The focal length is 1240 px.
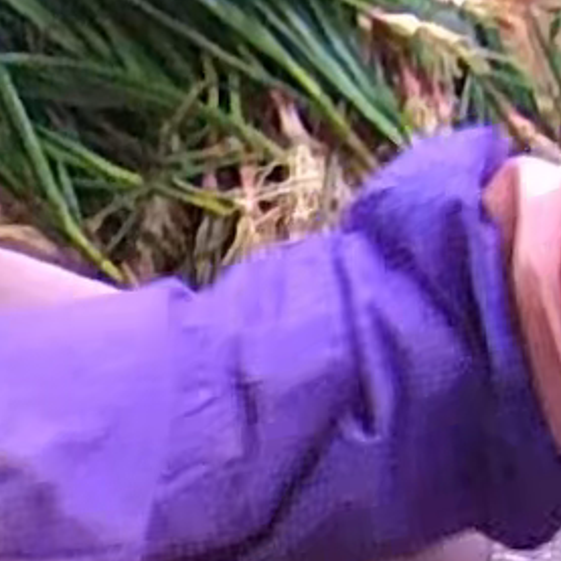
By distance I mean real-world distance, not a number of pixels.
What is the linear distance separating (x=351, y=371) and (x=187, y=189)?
398 mm

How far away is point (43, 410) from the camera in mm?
308

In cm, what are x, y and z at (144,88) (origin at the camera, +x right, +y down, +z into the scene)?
(-8.4, -11.9, 75.6)

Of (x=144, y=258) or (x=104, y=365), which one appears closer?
(x=104, y=365)

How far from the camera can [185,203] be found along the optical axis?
0.741 meters

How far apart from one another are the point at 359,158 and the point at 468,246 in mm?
390

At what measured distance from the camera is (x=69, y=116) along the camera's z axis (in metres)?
0.767

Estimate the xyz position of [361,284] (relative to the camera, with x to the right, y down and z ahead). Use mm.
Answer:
(24, 1, 368)

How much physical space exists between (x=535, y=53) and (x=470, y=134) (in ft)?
1.638

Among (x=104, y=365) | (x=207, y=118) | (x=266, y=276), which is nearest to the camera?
(x=104, y=365)

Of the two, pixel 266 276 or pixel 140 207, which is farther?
pixel 140 207

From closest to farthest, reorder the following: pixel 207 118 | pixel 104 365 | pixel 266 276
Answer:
pixel 104 365 < pixel 266 276 < pixel 207 118

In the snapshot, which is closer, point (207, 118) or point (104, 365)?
point (104, 365)

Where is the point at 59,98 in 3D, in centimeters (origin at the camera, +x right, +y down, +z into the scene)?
(-13.9, -11.5, 77.0)

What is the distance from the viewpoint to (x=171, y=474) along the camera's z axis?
335 mm

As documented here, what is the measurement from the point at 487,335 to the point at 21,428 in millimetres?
134

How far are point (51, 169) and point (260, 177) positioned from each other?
0.135 m

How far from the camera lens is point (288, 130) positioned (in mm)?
754

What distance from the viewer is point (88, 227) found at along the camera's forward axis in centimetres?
74.5

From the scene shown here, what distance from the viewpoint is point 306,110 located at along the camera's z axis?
2.476 ft

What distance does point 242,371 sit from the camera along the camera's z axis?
0.347 metres

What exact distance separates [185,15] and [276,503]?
450mm

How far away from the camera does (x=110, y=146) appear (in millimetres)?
756
